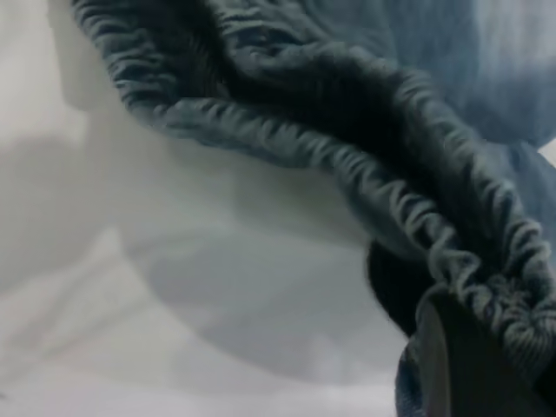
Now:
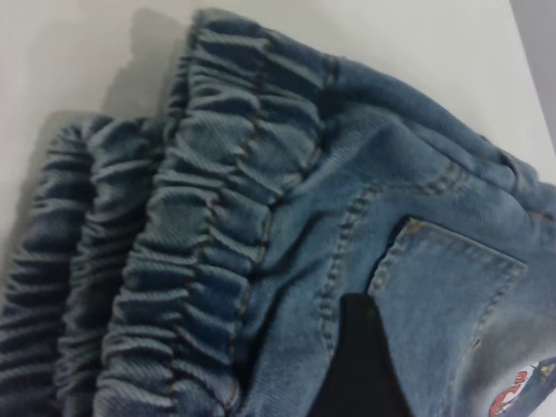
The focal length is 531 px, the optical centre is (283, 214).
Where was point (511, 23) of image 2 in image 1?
out of view
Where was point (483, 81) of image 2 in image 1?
out of view
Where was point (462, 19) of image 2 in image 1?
out of view
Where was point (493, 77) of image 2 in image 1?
out of view
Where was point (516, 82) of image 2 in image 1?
out of view
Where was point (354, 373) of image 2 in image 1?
on the gripper
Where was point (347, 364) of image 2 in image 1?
on the gripper
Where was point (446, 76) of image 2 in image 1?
out of view
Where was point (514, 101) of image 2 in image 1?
out of view
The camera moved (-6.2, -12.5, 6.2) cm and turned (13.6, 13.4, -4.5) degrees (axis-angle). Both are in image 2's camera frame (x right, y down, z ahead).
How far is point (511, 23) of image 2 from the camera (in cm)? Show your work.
In image 1: out of view, so can't triangulate
Estimated depth ≈ 41.4 cm
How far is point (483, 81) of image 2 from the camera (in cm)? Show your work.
In image 1: out of view, so can't triangulate
Estimated depth ≈ 38.3 cm
